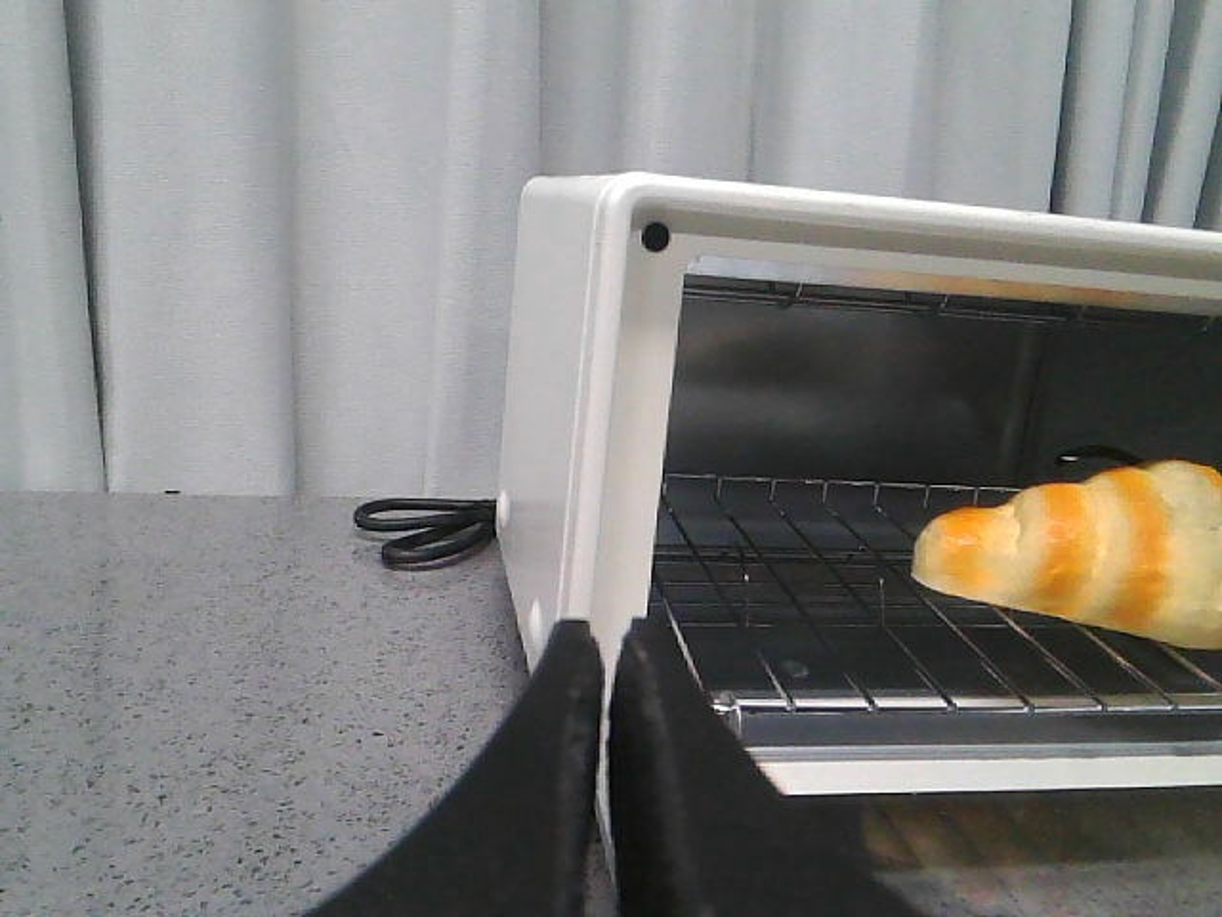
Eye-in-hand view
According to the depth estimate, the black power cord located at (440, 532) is 0.532 meters from the camera.
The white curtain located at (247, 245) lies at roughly 0.547 meters from the camera.
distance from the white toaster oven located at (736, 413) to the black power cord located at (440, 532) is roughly 0.179 meters
